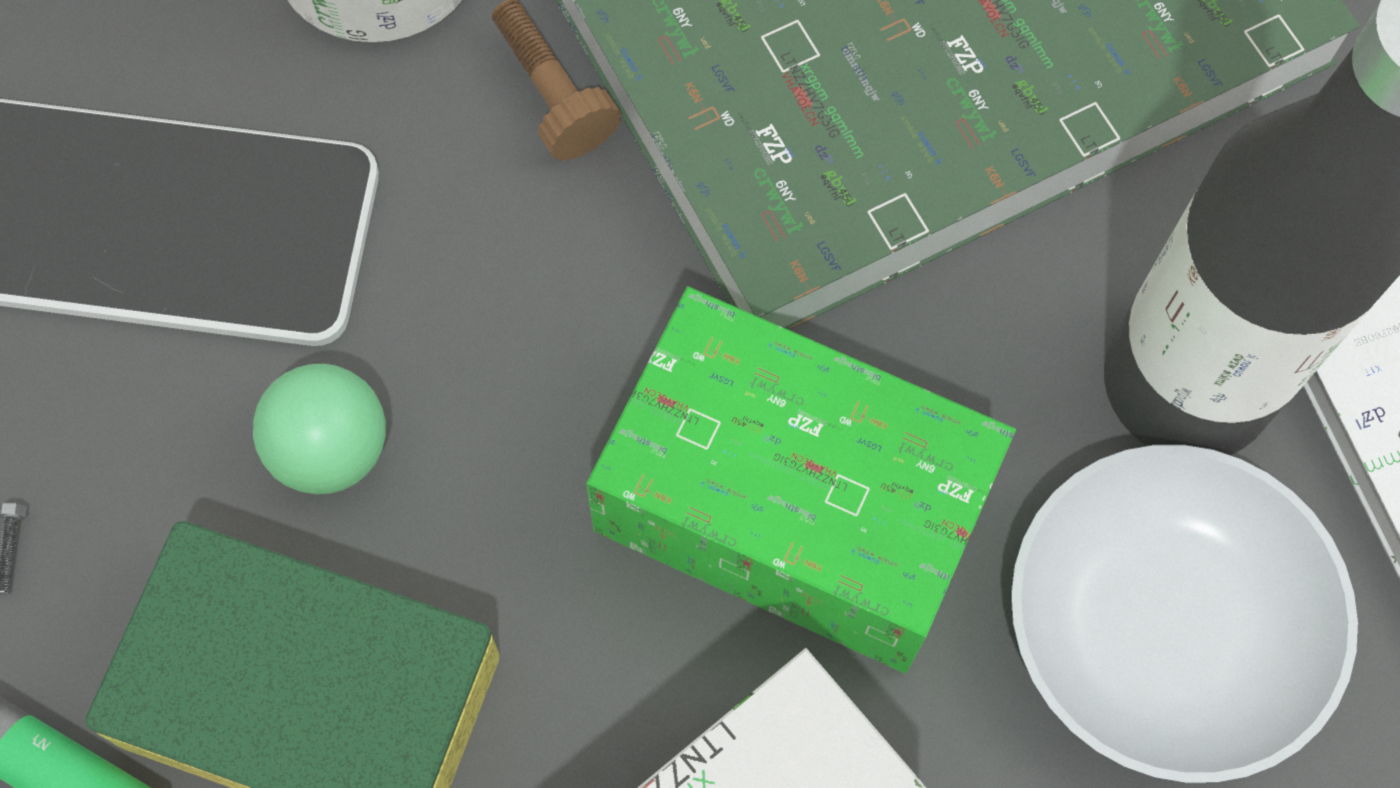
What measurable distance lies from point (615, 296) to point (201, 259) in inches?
5.67

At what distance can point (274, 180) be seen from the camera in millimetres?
673

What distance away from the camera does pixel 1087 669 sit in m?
0.619

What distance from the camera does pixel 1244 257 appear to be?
0.520 m

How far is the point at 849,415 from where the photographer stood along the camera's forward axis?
59.5 cm

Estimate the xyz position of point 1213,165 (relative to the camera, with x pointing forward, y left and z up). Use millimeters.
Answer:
(533, -143, 64)

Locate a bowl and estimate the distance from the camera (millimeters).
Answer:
[1184, 613], 626 millimeters

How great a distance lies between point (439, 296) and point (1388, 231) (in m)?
0.318

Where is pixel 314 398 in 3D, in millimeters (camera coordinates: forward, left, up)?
(608, 123, -1)

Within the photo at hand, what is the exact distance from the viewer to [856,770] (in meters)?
0.532

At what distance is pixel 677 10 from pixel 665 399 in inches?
6.28

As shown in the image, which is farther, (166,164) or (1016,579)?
(166,164)

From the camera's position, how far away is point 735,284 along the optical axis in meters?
0.653

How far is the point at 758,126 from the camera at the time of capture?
2.169 ft

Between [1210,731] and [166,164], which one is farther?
[166,164]

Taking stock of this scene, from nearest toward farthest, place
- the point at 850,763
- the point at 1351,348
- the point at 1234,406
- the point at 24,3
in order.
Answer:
the point at 850,763
the point at 1234,406
the point at 1351,348
the point at 24,3

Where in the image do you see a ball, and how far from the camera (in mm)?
(319, 429), 606 mm

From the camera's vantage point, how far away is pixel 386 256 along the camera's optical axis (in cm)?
67.2

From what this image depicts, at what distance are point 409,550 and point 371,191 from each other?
131 millimetres
